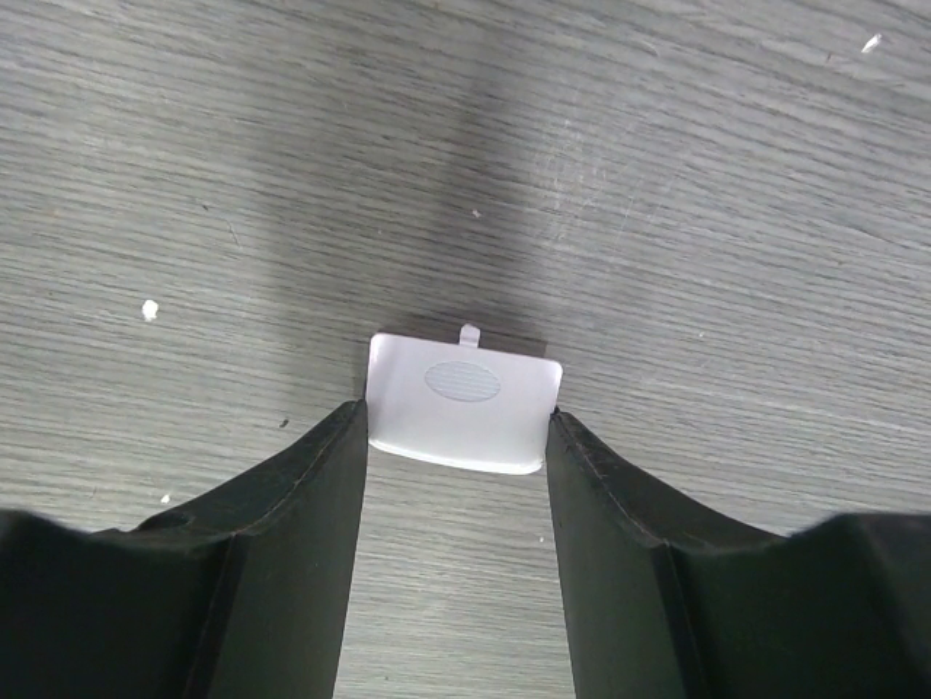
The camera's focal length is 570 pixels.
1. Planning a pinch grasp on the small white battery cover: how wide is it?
4.6 centimetres
